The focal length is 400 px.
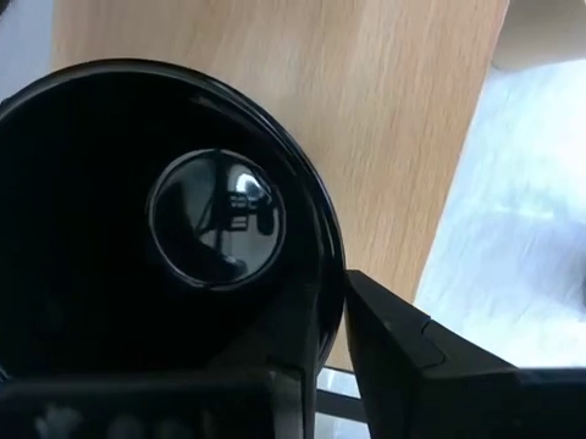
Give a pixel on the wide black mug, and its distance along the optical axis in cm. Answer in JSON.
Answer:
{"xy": [133, 232], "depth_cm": 17.4}

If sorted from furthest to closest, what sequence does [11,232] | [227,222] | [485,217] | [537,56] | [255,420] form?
[485,217]
[537,56]
[227,222]
[11,232]
[255,420]

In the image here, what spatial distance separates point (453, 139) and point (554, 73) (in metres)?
0.201

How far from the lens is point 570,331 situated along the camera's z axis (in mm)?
358

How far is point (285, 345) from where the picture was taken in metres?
0.065

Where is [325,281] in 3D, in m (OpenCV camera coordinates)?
(0.008, 0.016, 0.101)

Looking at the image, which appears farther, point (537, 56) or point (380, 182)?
point (537, 56)

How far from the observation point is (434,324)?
0.074 m

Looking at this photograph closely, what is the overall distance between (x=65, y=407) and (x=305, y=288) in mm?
60

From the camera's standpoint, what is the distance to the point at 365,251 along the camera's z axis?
0.203m

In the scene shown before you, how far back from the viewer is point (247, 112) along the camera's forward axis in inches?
3.95

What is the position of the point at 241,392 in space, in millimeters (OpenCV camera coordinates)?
(-4, 15, 35)

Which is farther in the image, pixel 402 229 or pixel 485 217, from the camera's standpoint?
pixel 485 217

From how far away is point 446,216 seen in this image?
1.127 ft

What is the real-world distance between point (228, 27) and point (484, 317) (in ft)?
1.067

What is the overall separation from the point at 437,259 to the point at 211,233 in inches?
9.42

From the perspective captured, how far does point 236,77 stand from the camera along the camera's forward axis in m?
0.189

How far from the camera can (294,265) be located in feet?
0.555
